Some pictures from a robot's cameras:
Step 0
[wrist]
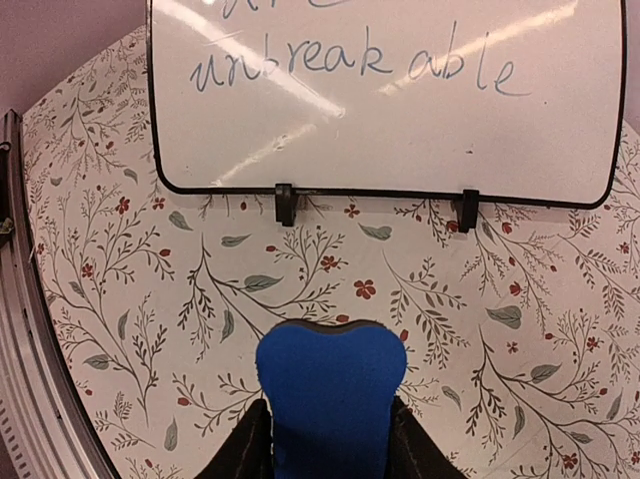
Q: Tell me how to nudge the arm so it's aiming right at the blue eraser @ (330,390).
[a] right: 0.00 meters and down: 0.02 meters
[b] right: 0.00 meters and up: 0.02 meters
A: b
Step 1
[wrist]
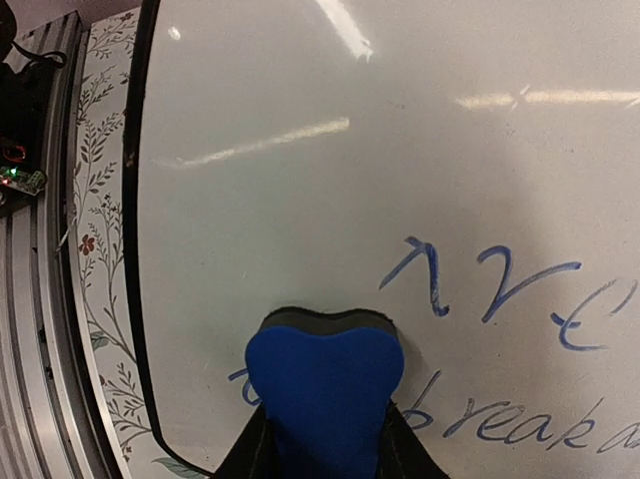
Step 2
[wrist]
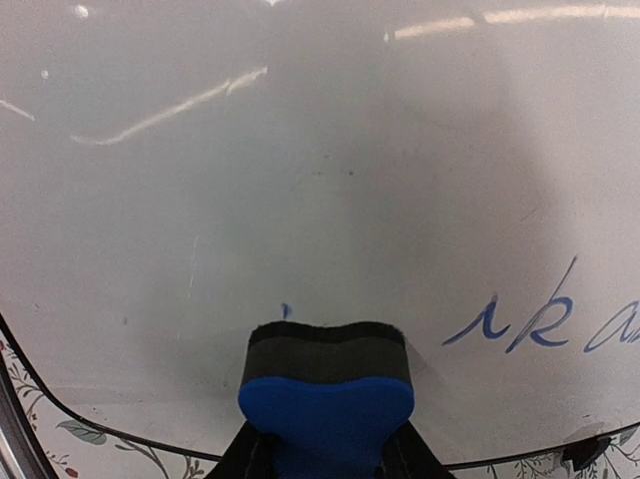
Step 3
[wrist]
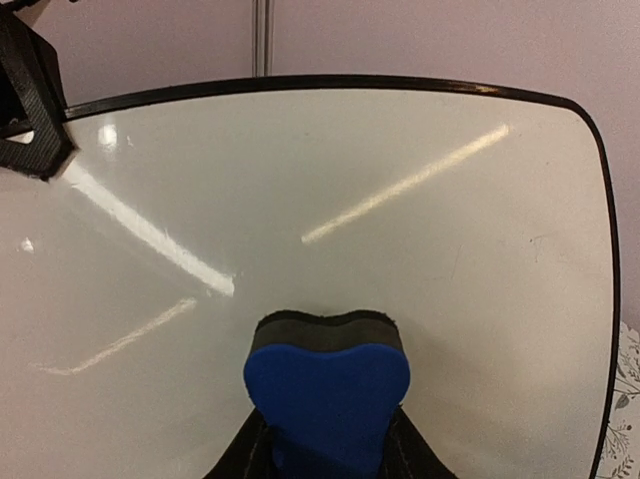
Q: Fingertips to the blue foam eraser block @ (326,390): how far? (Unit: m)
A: 0.03 meters.
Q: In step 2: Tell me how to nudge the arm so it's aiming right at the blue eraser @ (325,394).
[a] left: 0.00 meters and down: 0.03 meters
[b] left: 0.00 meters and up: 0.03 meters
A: b
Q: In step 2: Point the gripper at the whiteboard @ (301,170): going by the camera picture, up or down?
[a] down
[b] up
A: b
